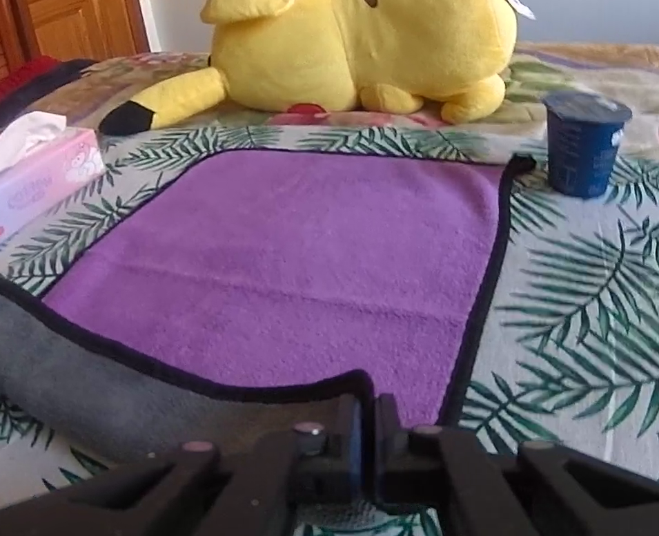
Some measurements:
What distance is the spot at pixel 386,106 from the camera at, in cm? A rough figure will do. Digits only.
57
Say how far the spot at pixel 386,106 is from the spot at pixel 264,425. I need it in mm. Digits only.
472
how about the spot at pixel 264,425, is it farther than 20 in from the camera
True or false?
false
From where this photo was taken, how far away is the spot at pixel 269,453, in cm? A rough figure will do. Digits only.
9
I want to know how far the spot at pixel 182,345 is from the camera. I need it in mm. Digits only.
269
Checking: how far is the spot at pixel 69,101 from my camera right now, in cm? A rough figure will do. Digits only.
76
